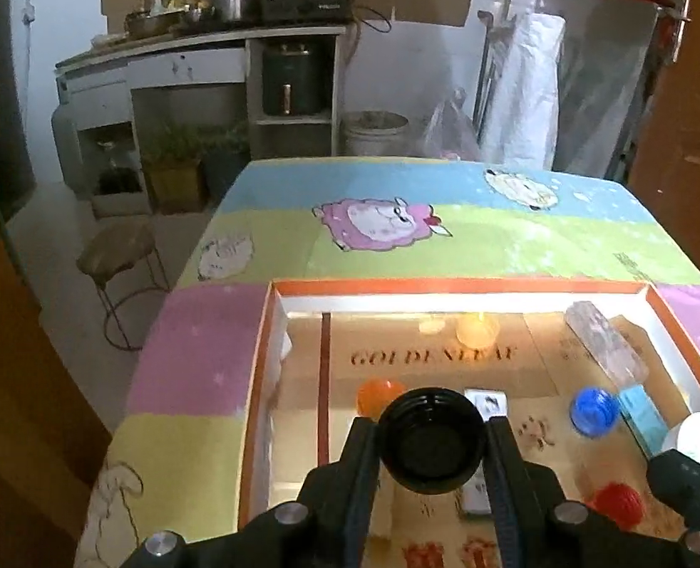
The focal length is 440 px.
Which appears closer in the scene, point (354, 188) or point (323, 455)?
point (323, 455)

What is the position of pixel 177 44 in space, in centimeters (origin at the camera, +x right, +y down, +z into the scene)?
(-64.8, -84.6, 130.8)

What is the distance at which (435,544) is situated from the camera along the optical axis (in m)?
0.185

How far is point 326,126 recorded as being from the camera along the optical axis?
163.1 centimetres

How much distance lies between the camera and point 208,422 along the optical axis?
24.7 centimetres

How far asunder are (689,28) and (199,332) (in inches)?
43.29

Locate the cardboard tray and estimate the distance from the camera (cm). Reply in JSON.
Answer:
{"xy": [458, 286], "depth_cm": 30.3}

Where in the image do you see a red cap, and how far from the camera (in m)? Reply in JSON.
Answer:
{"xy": [616, 500], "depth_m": 0.178}

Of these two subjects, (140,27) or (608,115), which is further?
(140,27)

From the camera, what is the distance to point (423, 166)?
544mm

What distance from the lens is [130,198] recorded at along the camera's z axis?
1766 millimetres

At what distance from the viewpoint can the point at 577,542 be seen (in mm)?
61

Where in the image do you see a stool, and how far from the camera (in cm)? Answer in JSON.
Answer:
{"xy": [121, 253], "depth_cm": 109.4}

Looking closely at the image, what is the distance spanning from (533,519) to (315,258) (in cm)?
32.5

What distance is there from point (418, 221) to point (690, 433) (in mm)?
346

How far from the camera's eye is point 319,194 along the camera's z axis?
0.482 m

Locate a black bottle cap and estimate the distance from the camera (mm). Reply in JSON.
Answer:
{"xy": [433, 440], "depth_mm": 115}

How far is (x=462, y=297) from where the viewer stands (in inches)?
12.17

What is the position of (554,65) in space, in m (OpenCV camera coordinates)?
(0.597, -0.699, 1.134)

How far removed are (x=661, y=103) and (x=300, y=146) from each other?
1299mm

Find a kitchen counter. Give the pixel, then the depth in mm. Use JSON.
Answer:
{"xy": [209, 47], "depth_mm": 1361}

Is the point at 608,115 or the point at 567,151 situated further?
the point at 567,151
